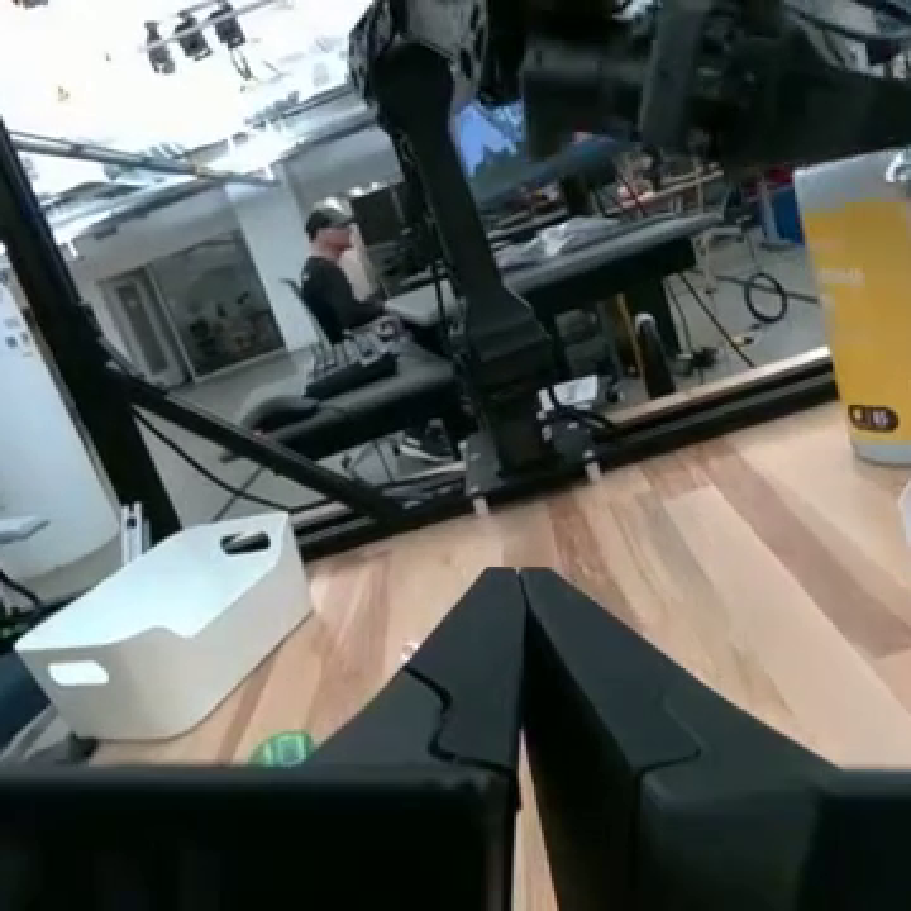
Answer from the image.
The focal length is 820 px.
(1) Please work out how wide the white bin located at (155, 644) is. Use metres. Reply in plain English.
Solution: Probably around 0.205 m.
(2) For this image, determine the depth of the bottle located at (899, 236). Use metres. Reply in plain English.
Solution: I'd estimate 0.512 m.
(3) What's the spatial distance between the bottle located at (899, 236) and the white bin located at (155, 644)? Use metres. Reply in plain English.
Solution: Close to 0.544 m.
(4) Camera-to-white bin located at (155, 644) range? Use metres. Reply in plain English.
Solution: 0.537 m or so.
